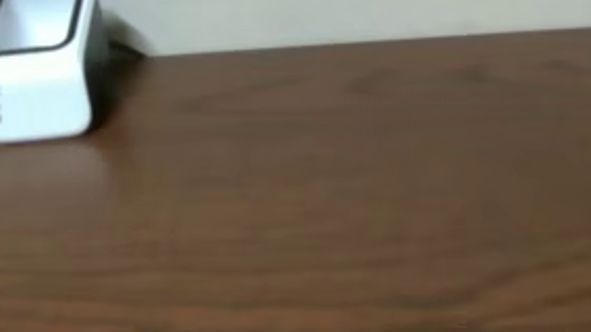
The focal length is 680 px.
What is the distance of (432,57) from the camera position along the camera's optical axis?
575 millimetres

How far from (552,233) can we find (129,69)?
40.2cm

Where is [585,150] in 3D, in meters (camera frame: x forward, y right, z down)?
(0.437, 0.193, -0.010)

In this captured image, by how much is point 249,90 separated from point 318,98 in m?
0.062

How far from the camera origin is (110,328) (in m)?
0.346

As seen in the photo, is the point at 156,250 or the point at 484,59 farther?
the point at 484,59

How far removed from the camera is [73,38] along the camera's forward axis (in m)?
0.503

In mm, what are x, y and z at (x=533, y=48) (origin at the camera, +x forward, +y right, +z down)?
(573, 209, -102)

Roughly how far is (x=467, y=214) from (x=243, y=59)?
0.290 m

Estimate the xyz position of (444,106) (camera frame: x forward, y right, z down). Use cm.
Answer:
(50.2, 11.3, -4.5)

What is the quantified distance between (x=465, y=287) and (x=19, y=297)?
0.237 m

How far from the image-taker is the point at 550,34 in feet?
1.951

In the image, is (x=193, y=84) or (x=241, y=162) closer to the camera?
(x=241, y=162)

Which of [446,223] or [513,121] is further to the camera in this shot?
[513,121]

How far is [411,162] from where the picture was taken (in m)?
0.442

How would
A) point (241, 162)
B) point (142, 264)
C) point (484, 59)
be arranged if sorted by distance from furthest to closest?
point (484, 59) → point (241, 162) → point (142, 264)

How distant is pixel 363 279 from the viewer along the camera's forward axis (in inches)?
14.03

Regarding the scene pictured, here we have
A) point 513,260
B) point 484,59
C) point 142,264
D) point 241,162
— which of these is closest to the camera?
point 513,260

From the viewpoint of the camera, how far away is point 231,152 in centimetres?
47.8

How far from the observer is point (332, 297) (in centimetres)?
34.8

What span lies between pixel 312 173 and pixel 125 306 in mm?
148

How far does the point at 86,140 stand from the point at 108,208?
0.100 meters

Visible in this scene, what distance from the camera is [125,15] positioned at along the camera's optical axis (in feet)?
2.019
